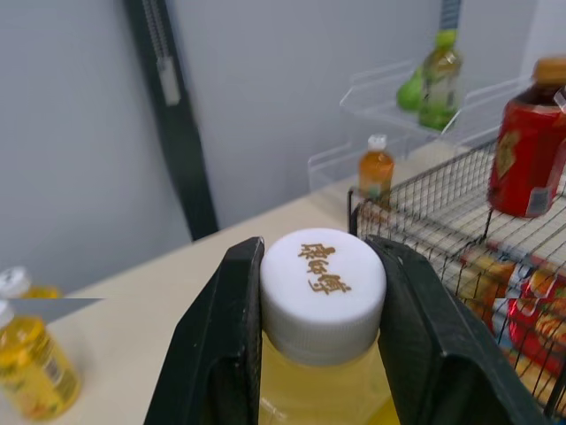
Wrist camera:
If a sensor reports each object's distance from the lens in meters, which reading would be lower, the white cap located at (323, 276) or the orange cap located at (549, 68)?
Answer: The white cap
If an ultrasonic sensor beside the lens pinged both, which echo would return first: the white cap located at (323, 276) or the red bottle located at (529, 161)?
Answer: The white cap
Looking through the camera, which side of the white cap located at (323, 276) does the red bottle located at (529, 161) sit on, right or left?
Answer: Right
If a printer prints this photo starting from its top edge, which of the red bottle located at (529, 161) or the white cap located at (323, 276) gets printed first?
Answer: The red bottle
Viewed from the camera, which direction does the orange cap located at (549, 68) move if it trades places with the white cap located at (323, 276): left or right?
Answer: Left
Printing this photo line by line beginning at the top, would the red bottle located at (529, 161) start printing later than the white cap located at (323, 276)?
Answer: No
